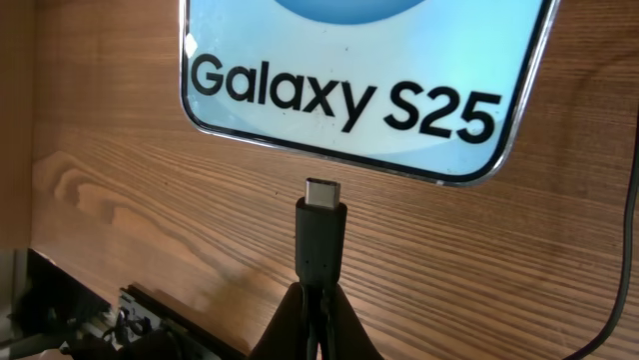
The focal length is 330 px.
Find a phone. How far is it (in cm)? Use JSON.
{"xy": [359, 70], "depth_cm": 6.2}
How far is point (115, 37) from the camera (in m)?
0.526
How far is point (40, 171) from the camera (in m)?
0.687
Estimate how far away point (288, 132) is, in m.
0.069
